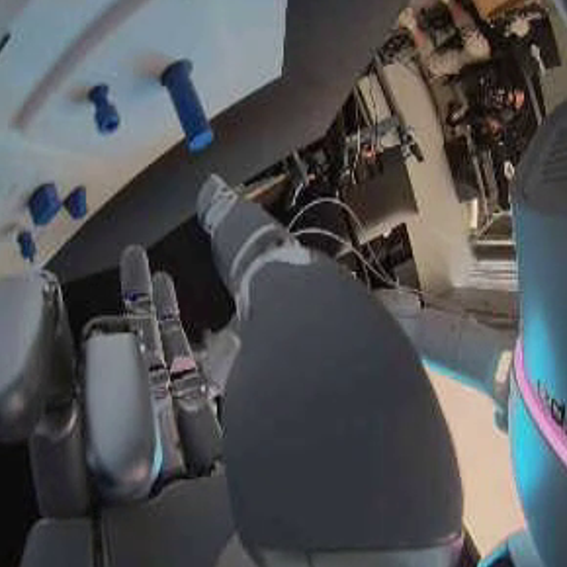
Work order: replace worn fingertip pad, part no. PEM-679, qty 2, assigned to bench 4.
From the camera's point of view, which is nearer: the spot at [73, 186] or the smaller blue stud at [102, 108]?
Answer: smaller blue stud at [102, 108]
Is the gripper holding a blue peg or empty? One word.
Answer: Empty
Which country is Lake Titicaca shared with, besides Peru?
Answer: Lake Titicaca is shared between Peru and Bolivia.
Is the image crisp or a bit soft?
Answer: a bit soft and grainy
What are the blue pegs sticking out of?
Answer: a pale, light-coloured board
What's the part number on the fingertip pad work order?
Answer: PEM-679
